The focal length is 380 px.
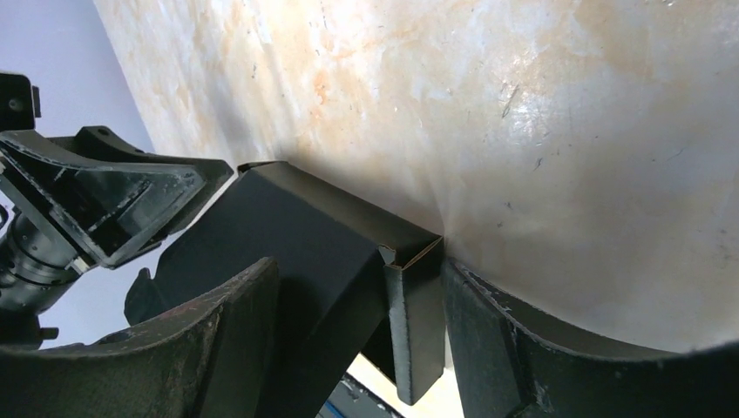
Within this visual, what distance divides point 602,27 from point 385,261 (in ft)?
0.32

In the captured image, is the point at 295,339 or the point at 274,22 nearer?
the point at 295,339

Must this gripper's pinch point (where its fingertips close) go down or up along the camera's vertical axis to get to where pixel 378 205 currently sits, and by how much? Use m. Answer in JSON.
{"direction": "up", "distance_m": 0.023}

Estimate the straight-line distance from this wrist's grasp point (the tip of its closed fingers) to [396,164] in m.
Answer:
0.04

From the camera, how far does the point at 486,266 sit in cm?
13.7

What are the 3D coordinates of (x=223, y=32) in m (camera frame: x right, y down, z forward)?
(-0.095, -0.116, 0.242)

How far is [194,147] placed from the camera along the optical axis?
0.41m

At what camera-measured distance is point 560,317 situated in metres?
0.12

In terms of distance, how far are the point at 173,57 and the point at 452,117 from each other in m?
0.33

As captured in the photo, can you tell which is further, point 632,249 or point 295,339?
point 295,339

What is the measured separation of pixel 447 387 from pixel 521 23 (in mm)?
167

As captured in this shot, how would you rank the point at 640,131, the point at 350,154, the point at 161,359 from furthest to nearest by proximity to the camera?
the point at 350,154 > the point at 640,131 > the point at 161,359

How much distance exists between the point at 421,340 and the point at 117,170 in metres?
0.21

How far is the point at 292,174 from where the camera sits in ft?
0.69

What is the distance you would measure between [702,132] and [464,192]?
0.07 metres

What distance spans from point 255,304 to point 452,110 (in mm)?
87

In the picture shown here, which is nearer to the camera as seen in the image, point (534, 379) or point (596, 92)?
point (534, 379)

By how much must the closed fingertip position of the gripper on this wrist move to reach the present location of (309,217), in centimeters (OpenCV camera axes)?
(-2.2, -1.8, 1.3)

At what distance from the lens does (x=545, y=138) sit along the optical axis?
10.2cm

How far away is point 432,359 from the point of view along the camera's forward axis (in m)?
0.17

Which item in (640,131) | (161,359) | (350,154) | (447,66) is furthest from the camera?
(350,154)

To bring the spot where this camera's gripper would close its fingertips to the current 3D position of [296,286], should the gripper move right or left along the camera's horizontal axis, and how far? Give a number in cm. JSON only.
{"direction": "left", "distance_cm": 2.5}

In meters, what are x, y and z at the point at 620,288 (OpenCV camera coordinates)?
(0.068, 0.021, 0.101)

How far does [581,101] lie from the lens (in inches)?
3.59

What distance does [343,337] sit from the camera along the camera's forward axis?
0.471ft

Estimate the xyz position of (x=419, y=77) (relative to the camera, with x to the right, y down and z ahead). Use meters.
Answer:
(0.017, -0.046, 0.129)

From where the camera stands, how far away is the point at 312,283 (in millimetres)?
145
